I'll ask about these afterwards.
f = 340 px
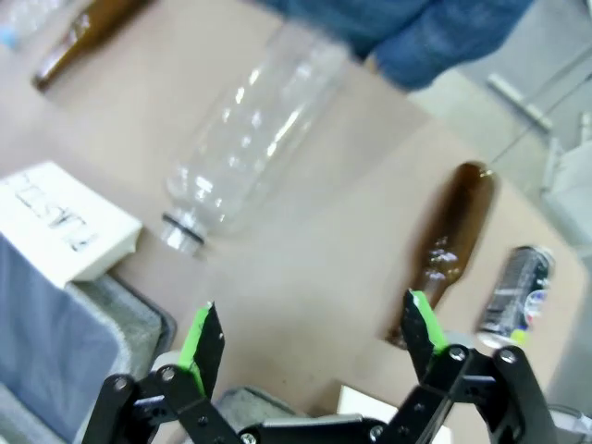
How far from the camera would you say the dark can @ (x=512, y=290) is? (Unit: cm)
29.8 centimetres.
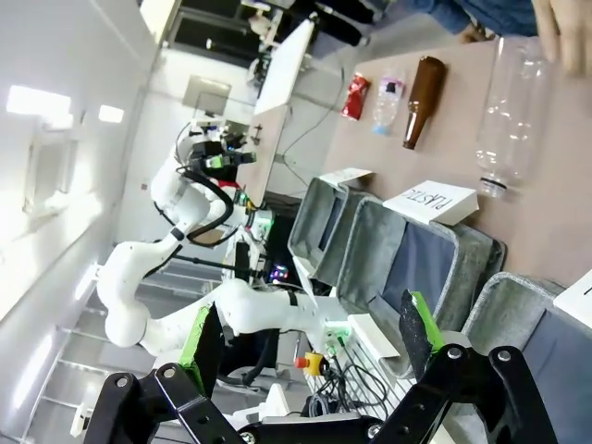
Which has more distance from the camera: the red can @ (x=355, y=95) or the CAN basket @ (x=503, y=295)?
The red can.
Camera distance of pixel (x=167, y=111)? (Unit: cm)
507.8 centimetres.
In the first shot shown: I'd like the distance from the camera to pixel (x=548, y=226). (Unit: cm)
36.2 centimetres.
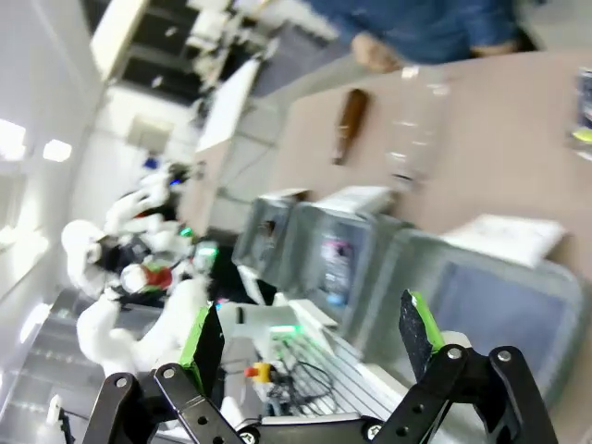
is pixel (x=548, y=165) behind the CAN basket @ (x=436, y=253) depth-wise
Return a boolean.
False
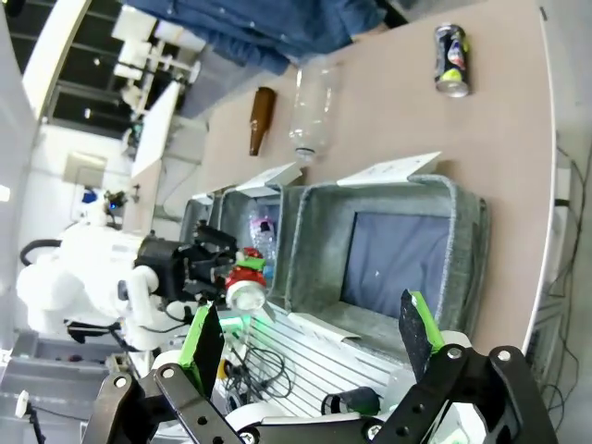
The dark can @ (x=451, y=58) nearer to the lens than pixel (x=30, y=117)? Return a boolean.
True
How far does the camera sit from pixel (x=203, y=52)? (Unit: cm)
473.8 centimetres.
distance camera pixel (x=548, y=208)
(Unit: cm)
32.8 centimetres.
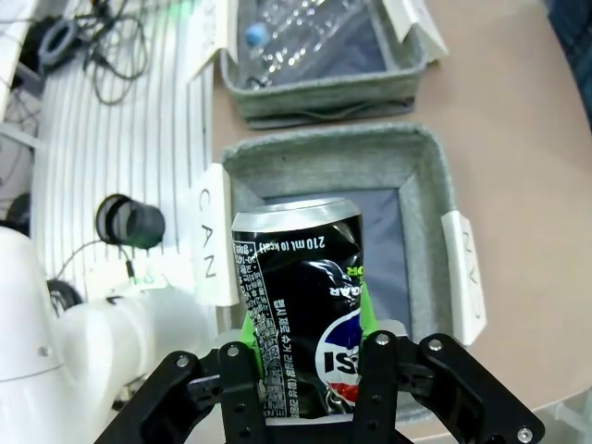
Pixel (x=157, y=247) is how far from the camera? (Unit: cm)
55.2 centimetres.
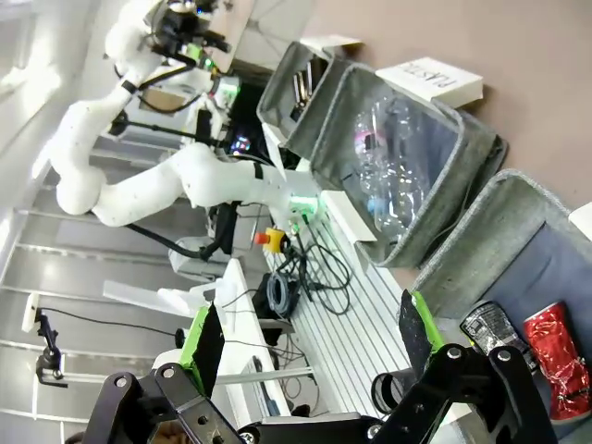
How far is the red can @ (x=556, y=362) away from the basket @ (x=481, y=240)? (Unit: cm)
16.3 centimetres.
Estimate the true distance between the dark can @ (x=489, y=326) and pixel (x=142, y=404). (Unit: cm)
35.4 centimetres.
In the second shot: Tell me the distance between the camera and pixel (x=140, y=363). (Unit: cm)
329.6 centimetres.
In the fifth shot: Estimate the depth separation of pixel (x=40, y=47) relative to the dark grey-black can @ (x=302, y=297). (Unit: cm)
49.2 centimetres.
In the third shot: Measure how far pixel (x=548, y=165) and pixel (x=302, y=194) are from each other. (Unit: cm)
69.2 centimetres.
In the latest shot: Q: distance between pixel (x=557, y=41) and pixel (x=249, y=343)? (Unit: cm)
107.1 centimetres.
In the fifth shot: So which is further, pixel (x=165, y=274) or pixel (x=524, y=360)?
Pixel (x=165, y=274).
